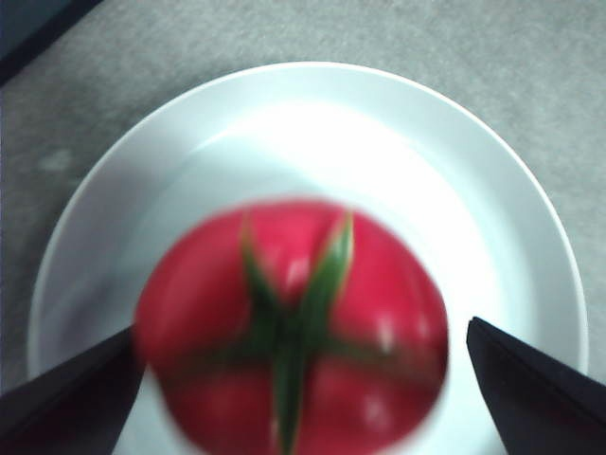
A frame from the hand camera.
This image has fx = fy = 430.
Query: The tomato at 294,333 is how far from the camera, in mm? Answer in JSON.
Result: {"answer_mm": 92}
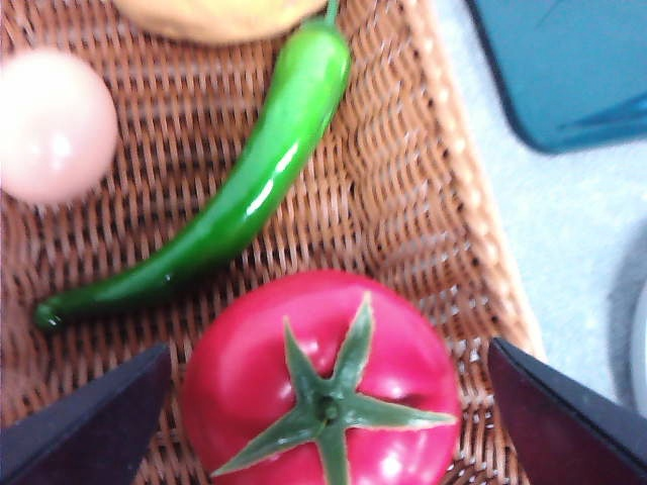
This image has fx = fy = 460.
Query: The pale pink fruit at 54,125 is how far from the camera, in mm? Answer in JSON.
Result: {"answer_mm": 157}
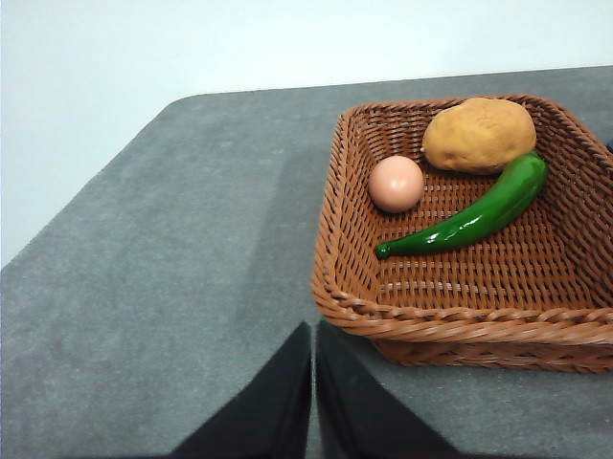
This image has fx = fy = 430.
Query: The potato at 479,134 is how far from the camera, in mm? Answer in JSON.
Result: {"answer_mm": 354}
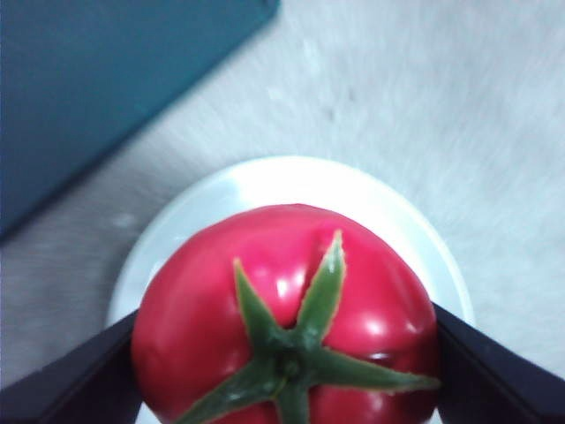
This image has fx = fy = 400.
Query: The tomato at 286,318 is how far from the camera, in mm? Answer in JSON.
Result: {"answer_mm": 90}
